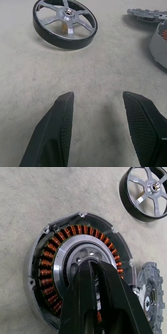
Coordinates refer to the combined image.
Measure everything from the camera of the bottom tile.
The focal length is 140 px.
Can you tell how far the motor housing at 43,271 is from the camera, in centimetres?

About 9 cm from the camera.

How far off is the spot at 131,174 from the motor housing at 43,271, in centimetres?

That's roughly 17 cm.

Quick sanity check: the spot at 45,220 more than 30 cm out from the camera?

no

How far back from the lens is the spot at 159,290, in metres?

Close to 0.17 m.

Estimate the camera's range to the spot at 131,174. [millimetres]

177 mm from the camera.

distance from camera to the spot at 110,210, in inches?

I'd say 7 in.

